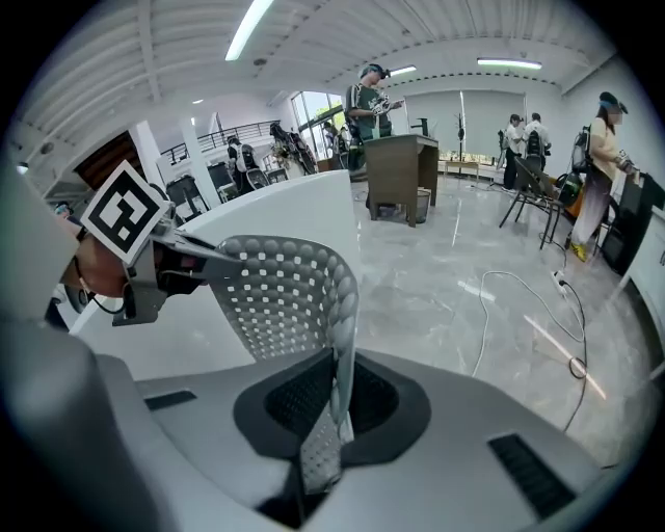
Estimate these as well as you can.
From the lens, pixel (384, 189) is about 1.263 m away.
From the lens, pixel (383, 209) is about 1.762 m away.
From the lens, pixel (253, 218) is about 0.374 m away.
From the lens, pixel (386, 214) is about 1.627 m away.
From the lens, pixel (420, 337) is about 0.556 m away.
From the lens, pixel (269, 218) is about 0.406 m away.
